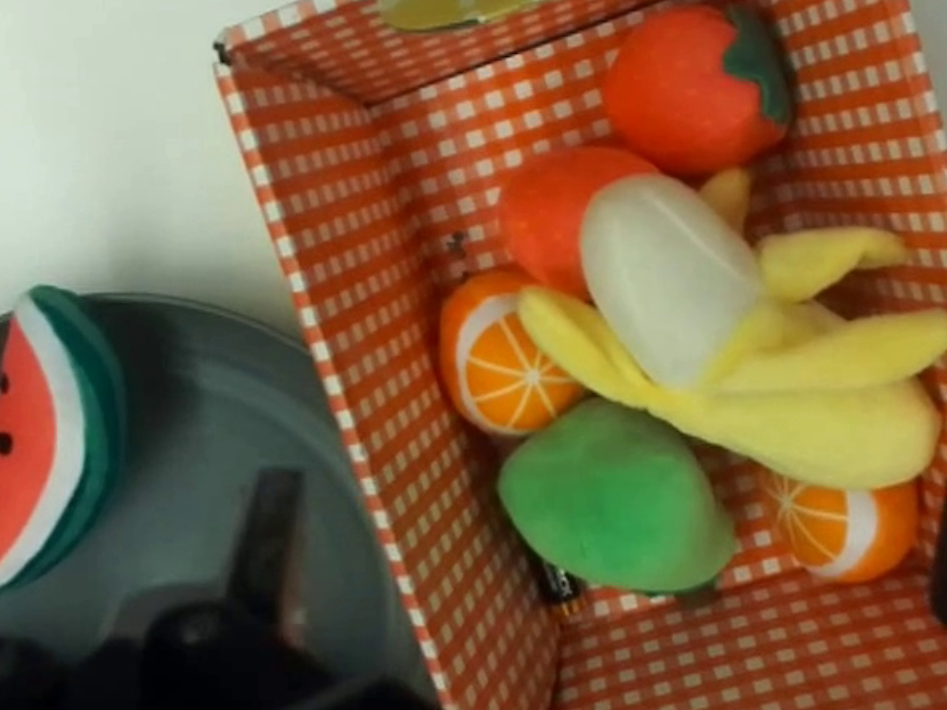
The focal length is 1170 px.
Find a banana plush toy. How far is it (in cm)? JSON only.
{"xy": [708, 345], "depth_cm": 32.7}
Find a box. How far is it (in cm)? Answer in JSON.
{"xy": [404, 82], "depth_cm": 39.5}
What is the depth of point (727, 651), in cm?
40.2
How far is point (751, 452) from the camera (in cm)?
34.6
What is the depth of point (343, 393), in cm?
34.2
